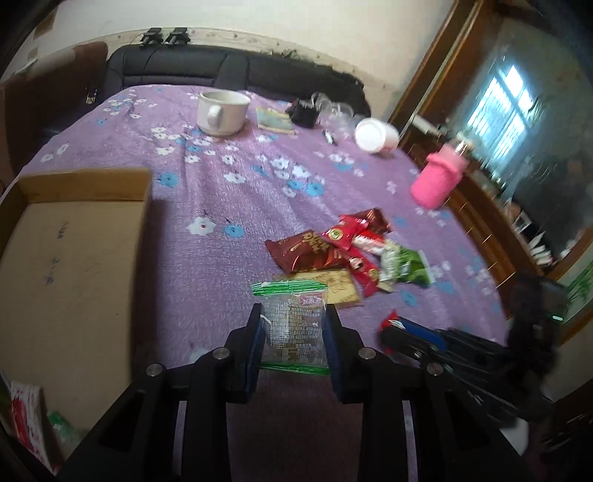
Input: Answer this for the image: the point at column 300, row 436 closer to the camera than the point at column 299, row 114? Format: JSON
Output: {"value": true}
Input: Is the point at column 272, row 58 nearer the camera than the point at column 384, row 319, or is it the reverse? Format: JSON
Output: {"value": "point at column 384, row 319"}
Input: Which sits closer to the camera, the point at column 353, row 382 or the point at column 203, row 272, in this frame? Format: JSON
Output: {"value": "point at column 353, row 382"}
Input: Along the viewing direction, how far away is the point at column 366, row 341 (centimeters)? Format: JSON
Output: {"value_cm": 19.2}
